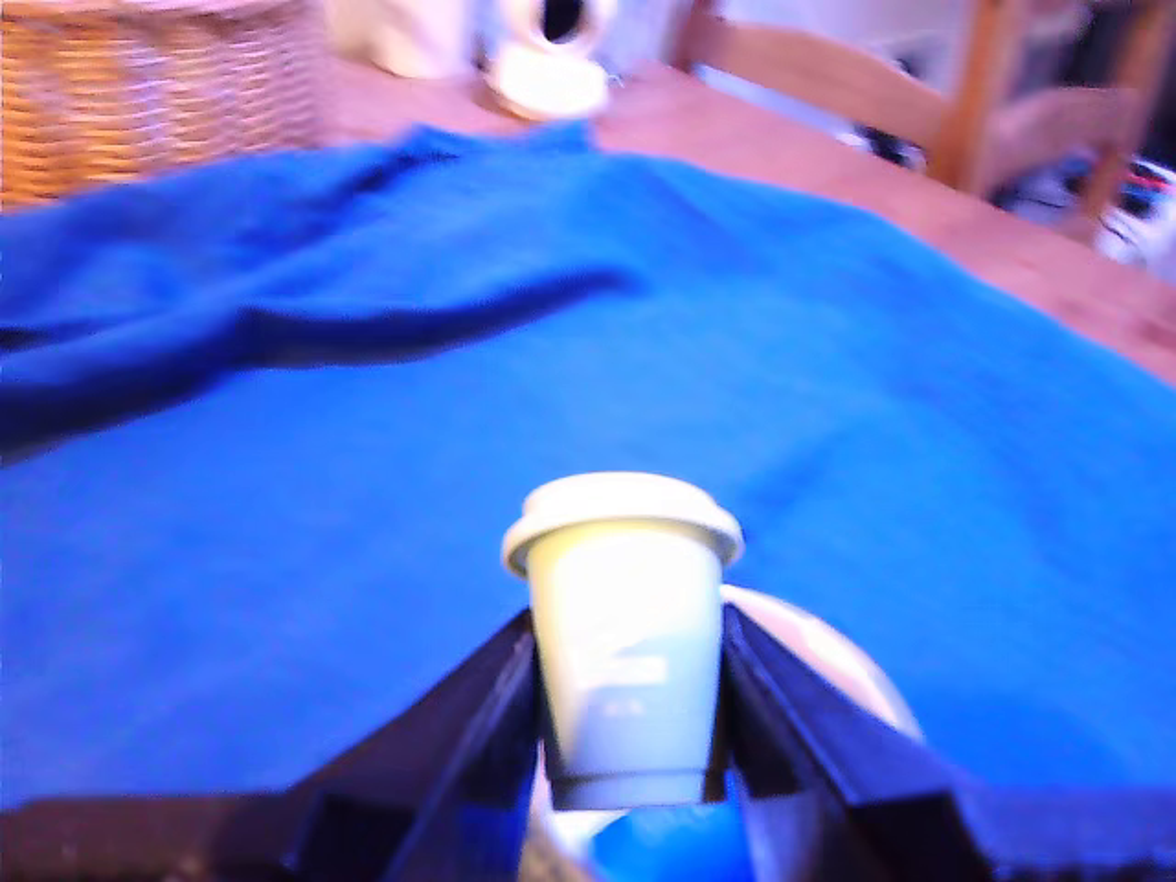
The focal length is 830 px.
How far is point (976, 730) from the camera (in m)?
0.26
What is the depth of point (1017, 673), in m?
0.28
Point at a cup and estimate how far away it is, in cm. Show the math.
Position in the image: (621, 552)
Edges: (622, 473), (622, 807)
Size in pixels = 807 - 473 = 334 px
Physical size: about 4.4 cm
Distance from the camera = focal length * physical size / size in pixels = 830 * 4.4 / 334 = 10.9 cm
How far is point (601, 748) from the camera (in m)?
0.11
